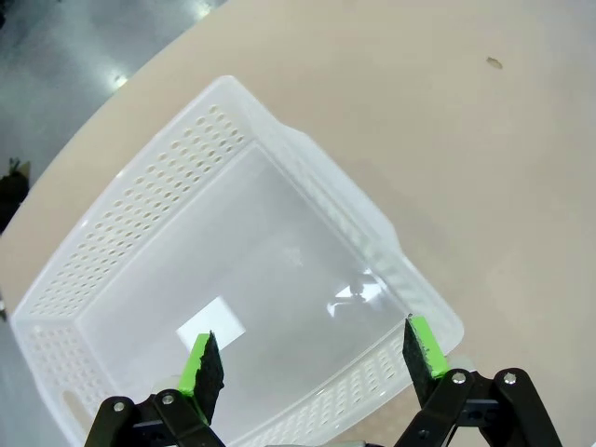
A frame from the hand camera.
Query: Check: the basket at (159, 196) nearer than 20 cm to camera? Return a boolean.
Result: False
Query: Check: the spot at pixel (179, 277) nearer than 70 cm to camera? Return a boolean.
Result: True
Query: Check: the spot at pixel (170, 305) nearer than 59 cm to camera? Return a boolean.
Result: True
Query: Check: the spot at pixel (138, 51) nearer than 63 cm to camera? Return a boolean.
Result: False
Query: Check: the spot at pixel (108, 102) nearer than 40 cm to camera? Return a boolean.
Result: True
